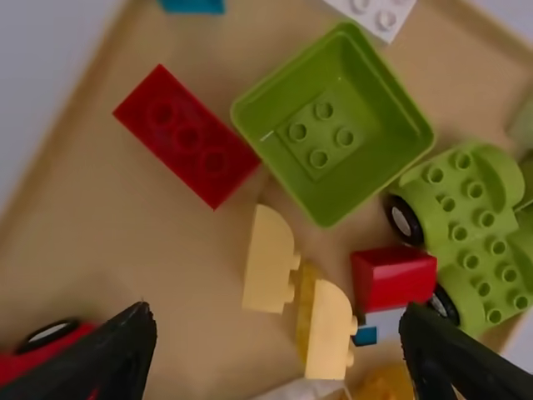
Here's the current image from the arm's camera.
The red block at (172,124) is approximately 33 mm in width.
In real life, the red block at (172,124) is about 66 mm long.
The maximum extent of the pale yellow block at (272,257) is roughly 45 mm.
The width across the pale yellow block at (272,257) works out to 24 mm.
